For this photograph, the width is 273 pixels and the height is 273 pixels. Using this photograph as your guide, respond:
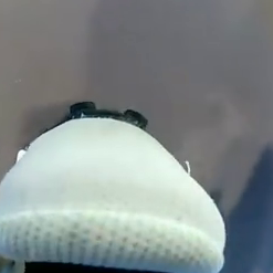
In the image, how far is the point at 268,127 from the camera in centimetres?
18.2

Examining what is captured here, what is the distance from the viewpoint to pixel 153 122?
0.154 meters

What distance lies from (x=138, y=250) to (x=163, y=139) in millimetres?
109

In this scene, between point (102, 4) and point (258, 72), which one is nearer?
point (102, 4)

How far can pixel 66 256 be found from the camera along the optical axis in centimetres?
4.9

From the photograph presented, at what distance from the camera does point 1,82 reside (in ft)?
0.430

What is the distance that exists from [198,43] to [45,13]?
4.69 inches

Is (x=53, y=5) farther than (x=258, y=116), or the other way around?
(x=258, y=116)

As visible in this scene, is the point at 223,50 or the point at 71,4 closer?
the point at 71,4

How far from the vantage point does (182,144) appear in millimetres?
159

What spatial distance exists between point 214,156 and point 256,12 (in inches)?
6.40

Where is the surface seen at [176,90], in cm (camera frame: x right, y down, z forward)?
(2.9, -3.2, 16.1)

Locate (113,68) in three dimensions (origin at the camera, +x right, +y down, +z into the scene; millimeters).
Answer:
(-15, -45, 151)

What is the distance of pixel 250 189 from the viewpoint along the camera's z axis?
0.172m

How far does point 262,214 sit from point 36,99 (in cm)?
20.1

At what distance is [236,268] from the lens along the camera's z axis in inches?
6.50

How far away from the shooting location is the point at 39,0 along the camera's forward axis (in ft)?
0.465
